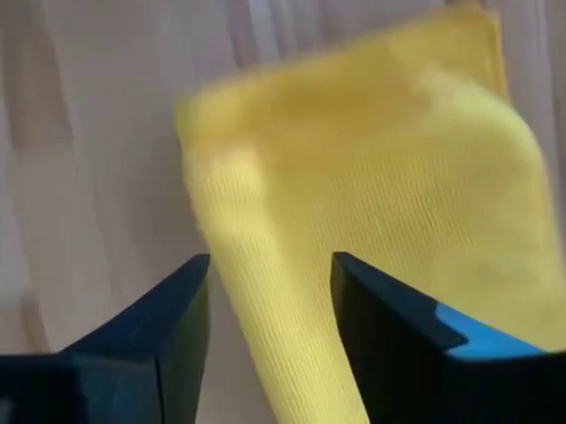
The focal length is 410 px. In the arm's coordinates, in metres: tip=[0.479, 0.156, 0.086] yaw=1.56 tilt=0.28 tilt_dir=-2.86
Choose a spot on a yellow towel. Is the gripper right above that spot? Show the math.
Yellow towel: at (361, 152)
Where the gripper would land: (273, 230)
Gap right in the image ≈ 0.038 m
Gap up in the image ≈ 0.034 m
Image right, in the arm's axes = (cos(yaw), sin(yaw)) = (cos(1.56), sin(1.56)) = (0.011, 1.000)
Image up, in the arm's axes = (-sin(yaw), cos(yaw)) = (-1.000, 0.011)
Move = gap right × image right + gap up × image up = 0.038 × (0.011, 1.000) + 0.034 × (-1.000, 0.011) = (-0.034, 0.038) m
Goal = tip + move = (0.479, 0.156) + (-0.034, 0.038) = (0.445, 0.194) m
Length of the move = √((-0.034)² + 0.038²) = 0.051 m
Lined up (within 0.02 m)? 0.051 ≥ 0.02, so no
